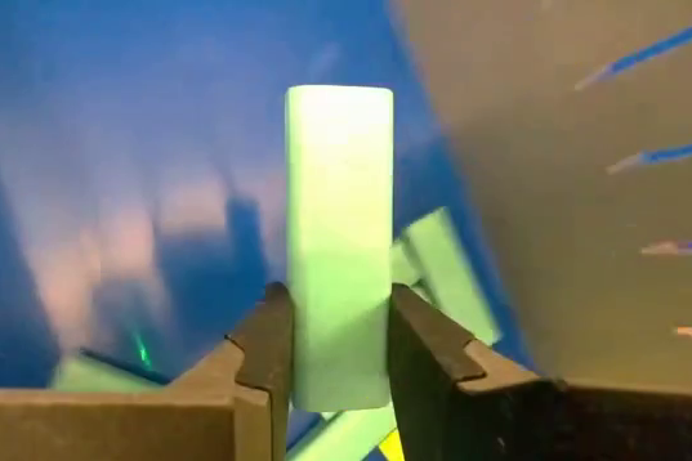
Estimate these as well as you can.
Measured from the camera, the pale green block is 8.6 cm away.
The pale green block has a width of 2.1 cm.
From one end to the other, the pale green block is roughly 6.6 cm.
